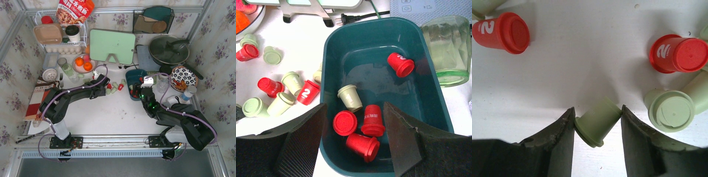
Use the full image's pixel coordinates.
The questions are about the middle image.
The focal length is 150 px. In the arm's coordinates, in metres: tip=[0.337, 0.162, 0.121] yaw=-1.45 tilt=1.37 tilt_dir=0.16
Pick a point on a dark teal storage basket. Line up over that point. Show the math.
Dark teal storage basket: pixel (328, 44)
Going straight down, the gripper lands at: (361, 125)
Error right in the picture ≈ -0.050 m
Error up in the picture ≈ 0.135 m
Picture right, in the arm's axes = (cos(yaw), sin(yaw)) = (cos(-1.45), sin(-1.45)) = (0.121, -0.993)
Picture up, in the arm's axes = (-sin(yaw), cos(yaw)) = (0.993, 0.121)
Move = error right * picture right + error up * picture up = -0.050 * (0.121, -0.993) + 0.135 * (0.993, 0.121) = (0.128, 0.066) m
Target = tip + move = (0.337, 0.162) + (0.128, 0.066) = (0.465, 0.228) m
Length of the move = sqrt(0.128^2 + 0.066^2) = 0.144 m
Already lined up (within 0.02 m)? 0.144 >= 0.02, so no
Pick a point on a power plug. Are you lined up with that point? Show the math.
Power plug: pixel (342, 18)
Going straight down, the gripper lands at: (361, 125)
Error right in the picture ≈ -0.038 m
Error up in the picture ≈ 0.250 m
Picture right, in the arm's axes = (cos(yaw), sin(yaw)) = (cos(-1.45), sin(-1.45)) = (0.121, -0.993)
Picture up, in the arm's axes = (-sin(yaw), cos(yaw)) = (0.993, 0.121)
Move = error right * picture right + error up * picture up = -0.038 * (0.121, -0.993) + 0.250 * (0.993, 0.121) = (0.244, 0.068) m
Target = tip + move = (0.337, 0.162) + (0.244, 0.068) = (0.581, 0.230) m
Length of the move = sqrt(0.244^2 + 0.068^2) = 0.253 m
Lined up (within 0.02 m)? 0.253 >= 0.02, so no
